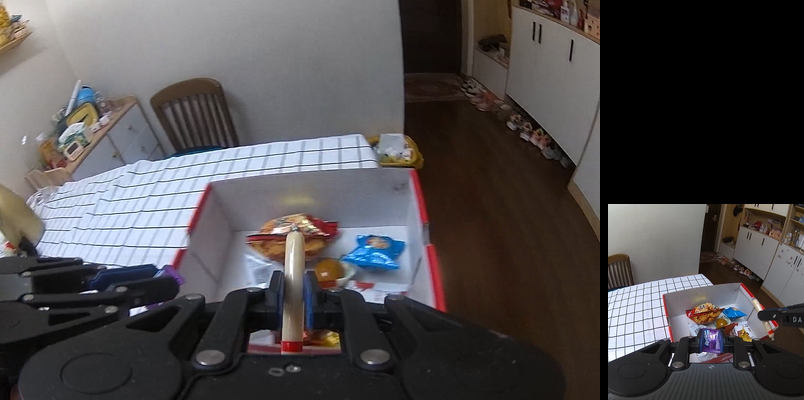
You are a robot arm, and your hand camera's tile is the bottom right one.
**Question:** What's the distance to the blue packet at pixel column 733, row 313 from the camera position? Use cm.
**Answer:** 36.5 centimetres

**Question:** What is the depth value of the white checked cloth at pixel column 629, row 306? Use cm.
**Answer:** 39.1 centimetres

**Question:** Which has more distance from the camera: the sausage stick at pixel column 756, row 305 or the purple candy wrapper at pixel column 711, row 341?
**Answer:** the sausage stick

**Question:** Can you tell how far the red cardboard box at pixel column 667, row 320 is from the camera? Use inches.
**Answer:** 10.1 inches

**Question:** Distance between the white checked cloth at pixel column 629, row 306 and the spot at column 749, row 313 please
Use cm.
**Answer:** 47.4 centimetres

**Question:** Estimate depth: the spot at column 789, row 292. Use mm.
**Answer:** 1394 millimetres

